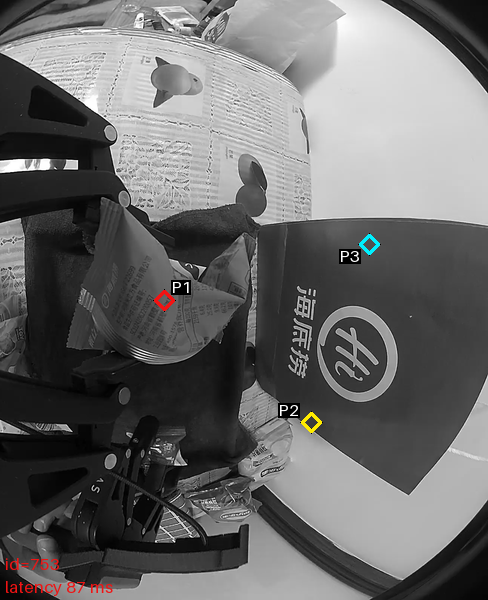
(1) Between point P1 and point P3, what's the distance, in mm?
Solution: 155mm.
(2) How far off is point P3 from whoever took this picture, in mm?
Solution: 150mm.
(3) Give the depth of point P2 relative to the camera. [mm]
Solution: 217mm.
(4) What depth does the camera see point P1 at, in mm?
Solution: 78mm.
